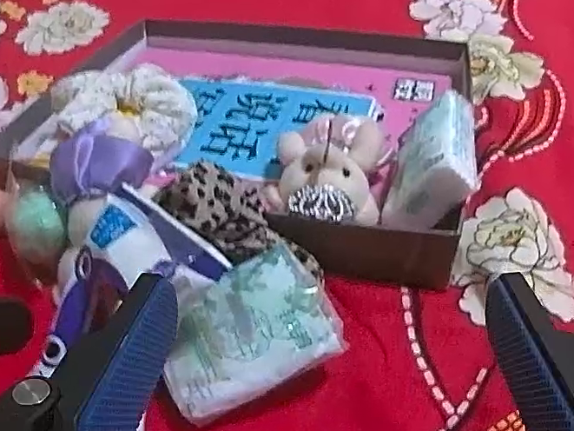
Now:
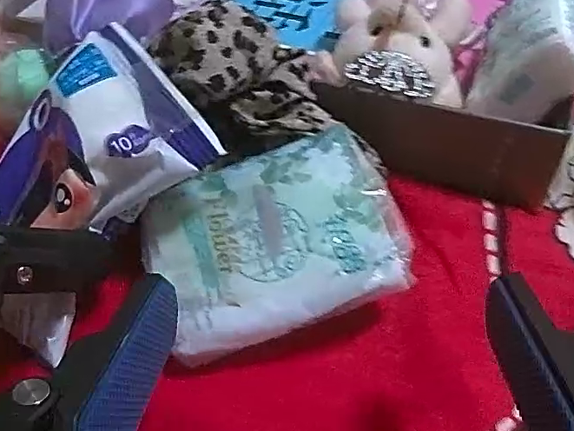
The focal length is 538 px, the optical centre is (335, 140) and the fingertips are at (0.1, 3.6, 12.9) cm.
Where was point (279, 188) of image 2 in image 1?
[244, 295]
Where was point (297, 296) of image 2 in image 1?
[268, 368]
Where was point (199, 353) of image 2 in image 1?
[205, 415]
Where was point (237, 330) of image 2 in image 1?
[229, 396]
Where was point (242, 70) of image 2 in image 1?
[221, 215]
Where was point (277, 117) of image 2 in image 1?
[241, 241]
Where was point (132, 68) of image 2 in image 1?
[148, 218]
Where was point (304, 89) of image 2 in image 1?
[259, 218]
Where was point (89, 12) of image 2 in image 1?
[88, 166]
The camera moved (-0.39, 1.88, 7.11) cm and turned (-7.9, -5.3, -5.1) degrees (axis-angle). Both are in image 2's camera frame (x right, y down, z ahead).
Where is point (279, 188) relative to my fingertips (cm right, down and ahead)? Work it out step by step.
In image 1: (244, 295)
Lens distortion: too large to triangulate
Depth ≈ 16.1 cm
Right of the camera = (x - centre x) * depth / focal length = (279 - 335) * 16.1 / 538 = -1.7 cm
Down from the camera = (y - centre y) * depth / focal length = (188 - 140) * 16.1 / 538 = 1.4 cm
From the fingertips = (right, down, depth) - fingertips = (-1.7, 1.4, 16.1) - (0.1, 3.6, 12.9) = (-1.8, -2.2, 3.2) cm
Between the fingers? no
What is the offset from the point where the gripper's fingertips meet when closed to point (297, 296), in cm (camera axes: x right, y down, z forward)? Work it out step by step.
In image 1: (268, 368)
Lens distortion: too large to triangulate
Depth ≈ 14.6 cm
Right of the camera ≈ -1.1 cm
Down from the camera ≈ 4.4 cm
From the fingertips = (right, down, depth) - fingertips = (-1.1, 4.4, 14.6) - (0.1, 3.6, 12.9) = (-1.2, 0.8, 1.7) cm
Between the fingers? maybe
